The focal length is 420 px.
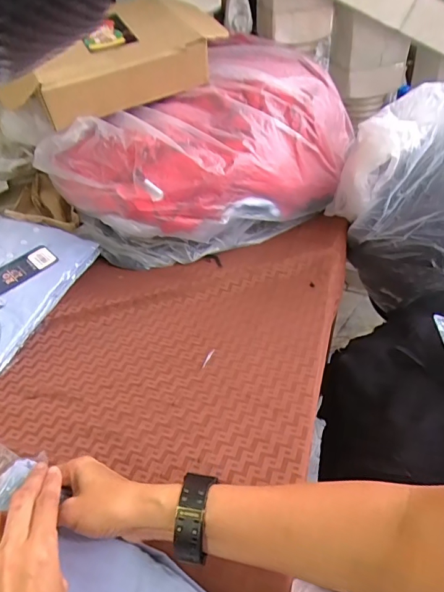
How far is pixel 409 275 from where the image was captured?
71.9 cm

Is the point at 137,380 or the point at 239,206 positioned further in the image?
the point at 239,206

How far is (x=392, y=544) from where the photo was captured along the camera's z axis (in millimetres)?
312

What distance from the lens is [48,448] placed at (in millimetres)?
515

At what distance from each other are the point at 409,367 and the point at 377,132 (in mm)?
361

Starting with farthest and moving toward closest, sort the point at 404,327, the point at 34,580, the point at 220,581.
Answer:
the point at 404,327
the point at 220,581
the point at 34,580

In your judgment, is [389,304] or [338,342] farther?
[338,342]

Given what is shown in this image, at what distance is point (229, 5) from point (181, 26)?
4.992 ft

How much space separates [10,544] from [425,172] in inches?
27.38

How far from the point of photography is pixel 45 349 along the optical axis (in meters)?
0.65

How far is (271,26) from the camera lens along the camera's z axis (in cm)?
88.1

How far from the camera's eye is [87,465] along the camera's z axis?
400 mm

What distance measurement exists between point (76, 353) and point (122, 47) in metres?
0.48

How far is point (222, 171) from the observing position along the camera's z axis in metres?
0.63

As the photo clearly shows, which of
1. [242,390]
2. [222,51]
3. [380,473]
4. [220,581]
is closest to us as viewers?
[220,581]

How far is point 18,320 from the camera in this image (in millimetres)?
614

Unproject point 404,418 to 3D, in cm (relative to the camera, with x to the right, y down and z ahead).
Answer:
(22.2, 14.8, 51.3)

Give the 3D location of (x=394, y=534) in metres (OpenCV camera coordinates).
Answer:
(0.129, 0.178, 0.315)

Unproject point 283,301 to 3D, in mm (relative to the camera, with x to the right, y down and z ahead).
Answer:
(98, 9, 673)

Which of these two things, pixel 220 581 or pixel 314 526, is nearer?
pixel 314 526

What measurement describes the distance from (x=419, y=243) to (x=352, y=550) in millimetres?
508

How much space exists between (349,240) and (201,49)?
1.342ft

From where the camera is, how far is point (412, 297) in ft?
2.39
